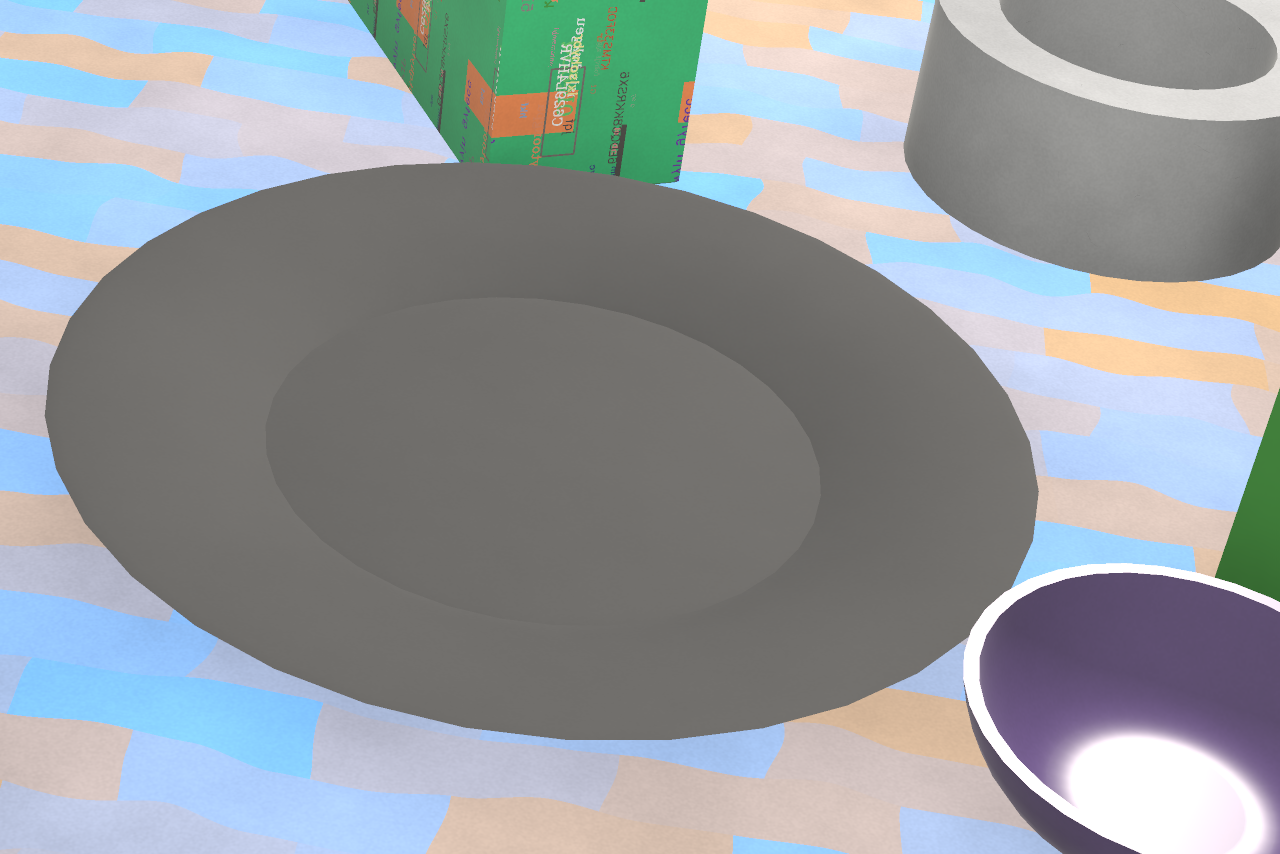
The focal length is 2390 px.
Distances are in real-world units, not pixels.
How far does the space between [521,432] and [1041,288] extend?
0.535ft

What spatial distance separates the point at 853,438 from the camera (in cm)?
53.8

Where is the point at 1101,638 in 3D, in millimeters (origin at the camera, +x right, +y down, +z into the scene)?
(92, 42, 477)

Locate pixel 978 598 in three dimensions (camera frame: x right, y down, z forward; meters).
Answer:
(0.068, 0.035, 0.483)

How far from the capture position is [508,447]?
0.523 m

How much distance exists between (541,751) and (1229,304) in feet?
0.863

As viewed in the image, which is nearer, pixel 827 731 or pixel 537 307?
pixel 827 731

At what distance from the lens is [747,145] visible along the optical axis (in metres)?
0.663

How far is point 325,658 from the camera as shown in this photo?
44.3 centimetres

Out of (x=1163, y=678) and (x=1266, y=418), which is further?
(x=1266, y=418)

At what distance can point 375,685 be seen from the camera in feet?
1.436

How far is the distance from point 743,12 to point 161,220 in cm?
22.2

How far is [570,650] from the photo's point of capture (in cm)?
46.2

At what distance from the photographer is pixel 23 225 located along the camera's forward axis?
0.579m

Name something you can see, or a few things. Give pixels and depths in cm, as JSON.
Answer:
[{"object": "plate", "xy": [541, 451], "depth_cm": 52.3}]

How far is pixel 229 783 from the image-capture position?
43.3 cm

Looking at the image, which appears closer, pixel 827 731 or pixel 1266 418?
pixel 827 731

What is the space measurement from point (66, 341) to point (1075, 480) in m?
0.228
